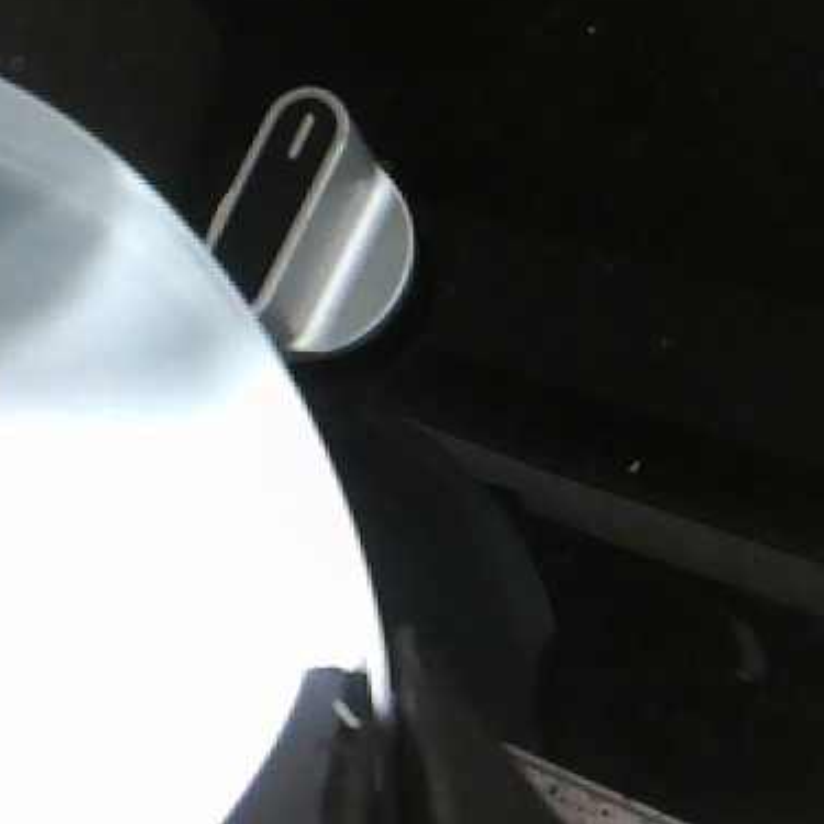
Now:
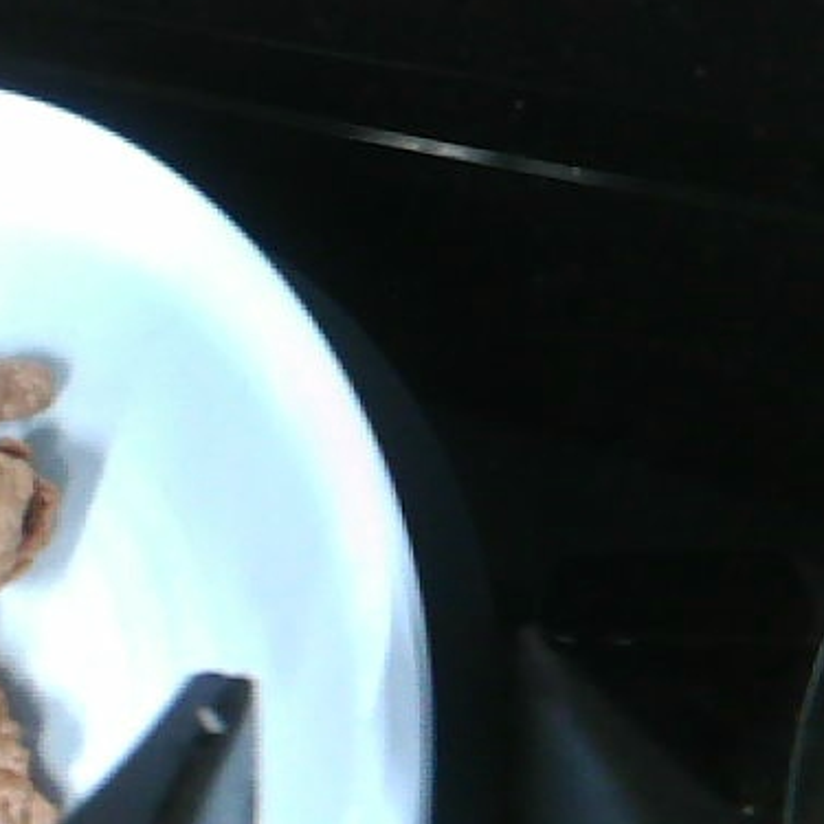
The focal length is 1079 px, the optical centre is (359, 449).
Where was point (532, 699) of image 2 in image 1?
on the gripper
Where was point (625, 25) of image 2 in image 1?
out of view
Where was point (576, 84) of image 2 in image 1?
out of view
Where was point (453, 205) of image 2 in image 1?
out of view
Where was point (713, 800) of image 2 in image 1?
on the gripper
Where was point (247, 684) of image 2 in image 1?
on the gripper
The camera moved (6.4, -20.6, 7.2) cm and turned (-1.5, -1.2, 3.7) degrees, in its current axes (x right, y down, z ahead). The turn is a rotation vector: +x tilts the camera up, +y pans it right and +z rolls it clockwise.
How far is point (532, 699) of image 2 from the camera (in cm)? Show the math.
Match in image 1: it moves with the camera, so can't triangulate
Estimated depth ≈ 9.9 cm
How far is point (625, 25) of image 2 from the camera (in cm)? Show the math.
Match in image 1: out of view, so can't triangulate
Estimated depth ≈ 15.5 cm
